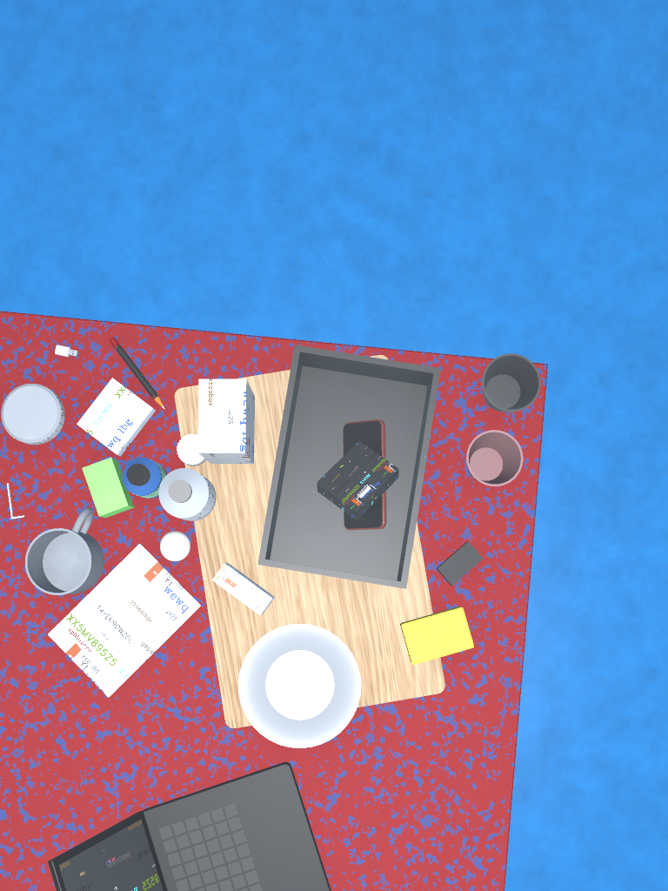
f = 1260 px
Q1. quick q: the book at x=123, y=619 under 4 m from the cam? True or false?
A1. True.

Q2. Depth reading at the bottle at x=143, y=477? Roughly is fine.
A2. About 1.7 m.

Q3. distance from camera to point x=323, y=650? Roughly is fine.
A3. About 1.8 m.

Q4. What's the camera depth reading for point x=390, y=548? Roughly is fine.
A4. About 1.8 m.

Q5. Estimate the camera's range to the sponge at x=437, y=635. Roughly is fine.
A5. About 1.8 m.

